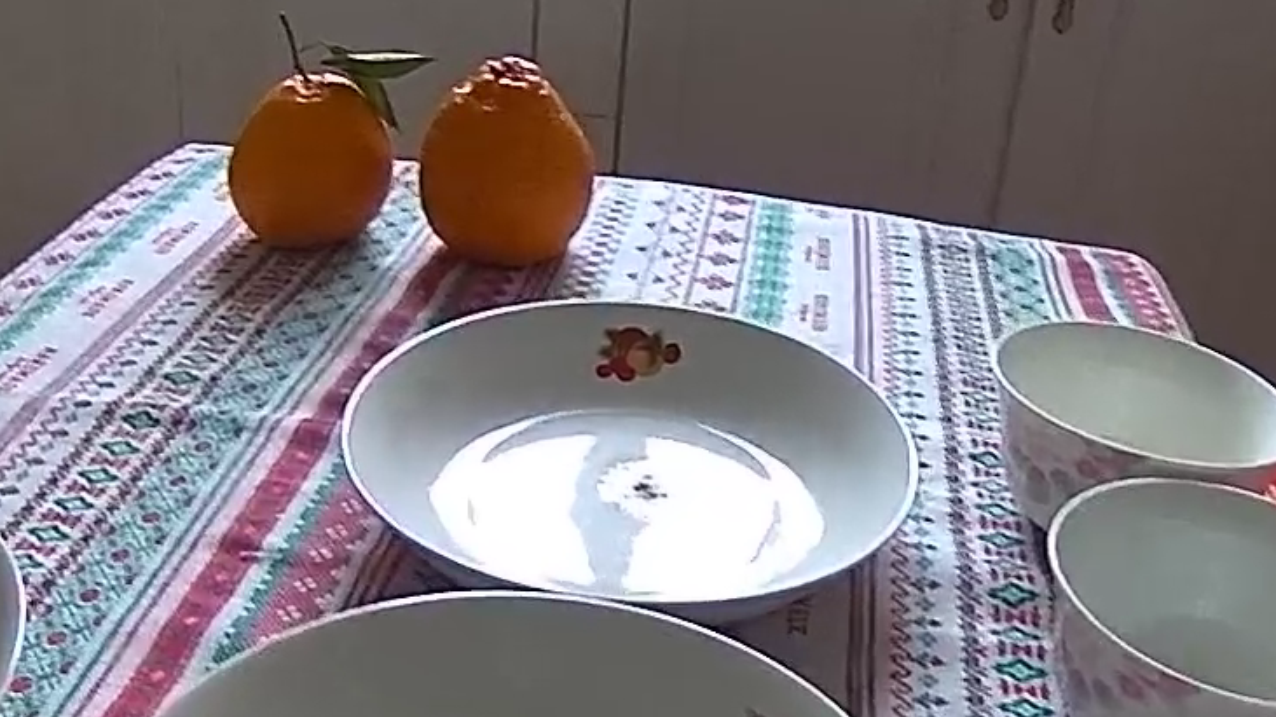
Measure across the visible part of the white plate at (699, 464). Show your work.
True size: about 18.2 cm
Edge pixels: (346, 410), (912, 497)
Size in the image = sqrt((912 - 346)^2 + (497 - 410)^2) = 573 px
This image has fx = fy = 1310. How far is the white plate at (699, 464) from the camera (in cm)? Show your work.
Distance = focal length * true size / size in the image = 1310 * 18.2 / 573 = 41.6 cm
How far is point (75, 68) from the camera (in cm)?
115.3
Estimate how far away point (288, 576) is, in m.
0.38
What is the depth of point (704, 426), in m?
0.47
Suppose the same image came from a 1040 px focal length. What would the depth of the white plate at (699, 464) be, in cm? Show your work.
Distance = focal length * true size / size in the image = 1040 * 18.2 / 573 = 33.0 cm
